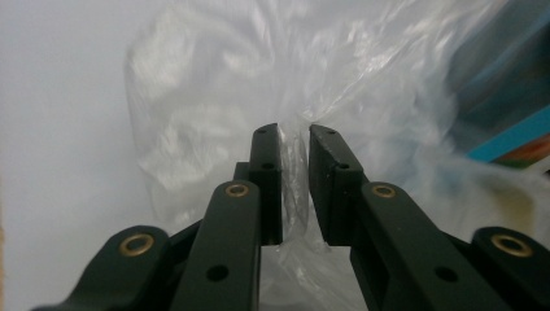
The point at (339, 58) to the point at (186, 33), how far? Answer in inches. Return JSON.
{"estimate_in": 3.0}
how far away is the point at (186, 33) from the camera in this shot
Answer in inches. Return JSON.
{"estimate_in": 5.2}
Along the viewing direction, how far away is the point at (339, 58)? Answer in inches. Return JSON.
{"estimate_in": 5.6}
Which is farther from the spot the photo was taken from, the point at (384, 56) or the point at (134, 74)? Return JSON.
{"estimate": "point at (384, 56)"}
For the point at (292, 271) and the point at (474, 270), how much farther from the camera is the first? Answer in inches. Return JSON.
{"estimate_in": 1.8}
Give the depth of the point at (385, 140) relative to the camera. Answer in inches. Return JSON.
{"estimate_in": 5.1}
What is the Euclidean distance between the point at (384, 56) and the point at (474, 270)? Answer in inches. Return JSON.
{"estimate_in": 4.9}
